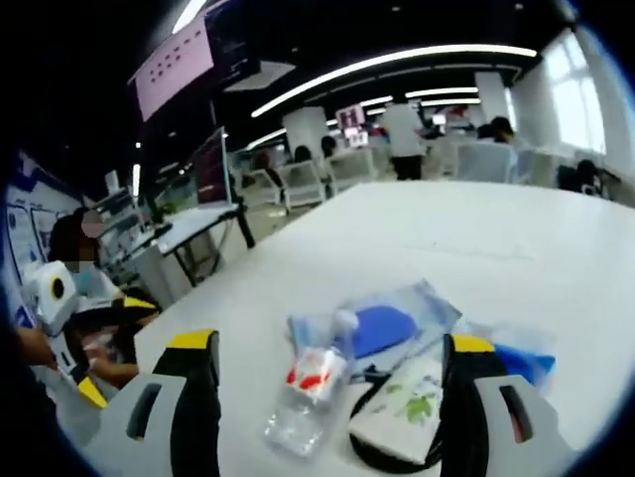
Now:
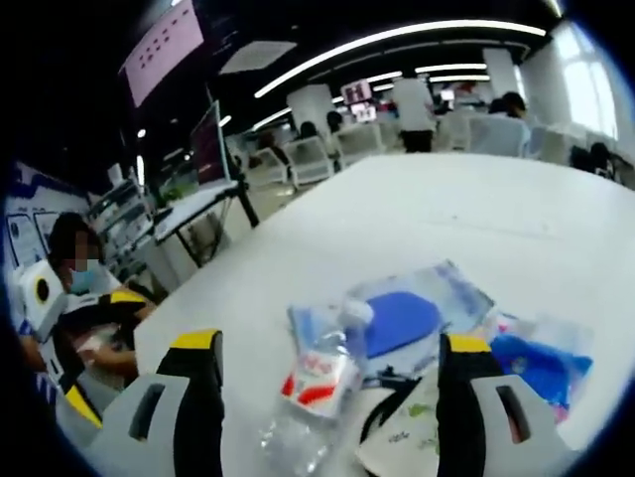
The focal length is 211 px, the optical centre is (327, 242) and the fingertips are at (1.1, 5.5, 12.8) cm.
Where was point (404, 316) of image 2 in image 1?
[384, 325]
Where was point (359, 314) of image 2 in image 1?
[348, 323]
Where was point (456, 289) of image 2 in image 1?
[430, 304]
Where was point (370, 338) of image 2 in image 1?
[357, 342]
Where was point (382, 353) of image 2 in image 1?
[367, 354]
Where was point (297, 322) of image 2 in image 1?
[295, 329]
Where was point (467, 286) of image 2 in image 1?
[440, 301]
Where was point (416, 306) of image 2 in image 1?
[395, 317]
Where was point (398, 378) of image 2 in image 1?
[379, 374]
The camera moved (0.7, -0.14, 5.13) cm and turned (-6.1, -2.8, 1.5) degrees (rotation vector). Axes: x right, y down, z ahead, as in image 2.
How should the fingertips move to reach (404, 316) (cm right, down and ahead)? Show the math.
Same point in image 1: (384, 325)
Lens distortion: too large to triangulate
Estimated depth ≈ 20.9 cm
Right of the camera ≈ 8.4 cm
Down from the camera ≈ 8.1 cm
Offset = (right, down, depth) − fingertips = (8.4, 8.1, 20.9) − (1.1, 5.5, 12.8) = (7.3, 2.6, 8.1) cm
Is that point where the fingertips would close? no
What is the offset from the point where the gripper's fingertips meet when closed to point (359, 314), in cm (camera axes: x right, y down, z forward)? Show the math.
Same point in image 1: (348, 323)
Lens distortion: small
With the camera's turn undone = (348, 323) rotated by (6.1, 2.8, -1.5) degrees = (359, 298)
Disparity in y = 298 − 314 = -16 px
Pixels from centre = 298 − 242 = 56 px
Depth = (focal length × move down − pixels from centre × move ahead) ÷ disparity = (211 × (-0.14) − 56 × 5.13) ÷ (-16) = (-29.54 − 287.28) ÷ (-16) = -316.82 ÷ (-16) = 19.8 cm
Right of the camera ≈ 3.2 cm
Down from the camera ≈ 7.2 cm
Offset = (right, down, depth) − fingertips = (3.2, 7.2, 19.8) − (1.1, 5.5, 12.8) = (2.1, 1.7, 7.0) cm
Is that point where the fingertips would close? no
